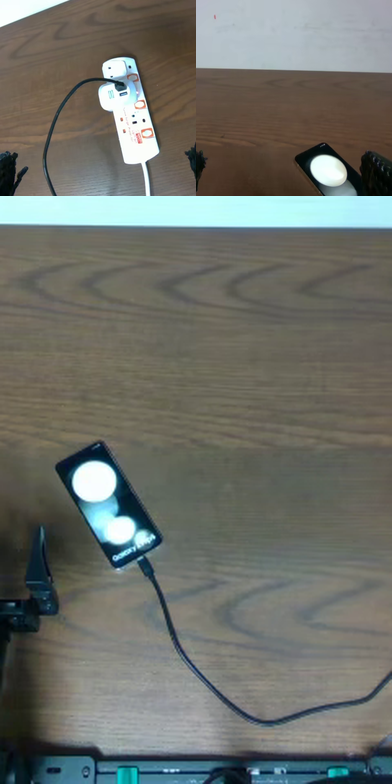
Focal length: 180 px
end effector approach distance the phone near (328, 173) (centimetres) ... 11.8
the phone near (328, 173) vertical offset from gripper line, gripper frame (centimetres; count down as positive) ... 14.7
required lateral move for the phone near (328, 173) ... right
